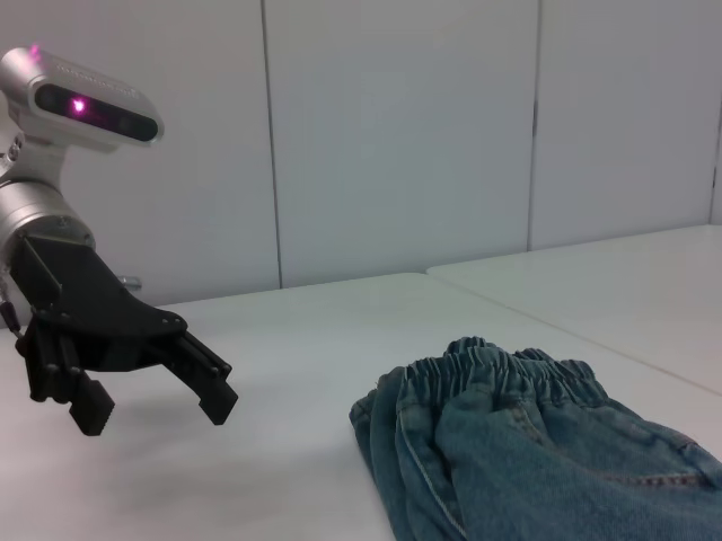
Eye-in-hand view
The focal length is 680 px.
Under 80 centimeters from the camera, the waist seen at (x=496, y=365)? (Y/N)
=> Y
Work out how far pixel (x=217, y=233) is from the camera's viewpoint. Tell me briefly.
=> Maybe 81.8 centimeters.
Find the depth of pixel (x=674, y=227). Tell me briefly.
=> 112.9 centimeters.
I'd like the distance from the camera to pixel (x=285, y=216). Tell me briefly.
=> Around 84.6 centimeters.
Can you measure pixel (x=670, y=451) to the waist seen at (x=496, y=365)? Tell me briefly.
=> ~10.6 centimeters
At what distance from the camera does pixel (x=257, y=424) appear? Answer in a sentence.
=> That's 50.1 centimeters.
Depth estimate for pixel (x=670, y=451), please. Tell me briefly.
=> Approximately 38.5 centimeters.
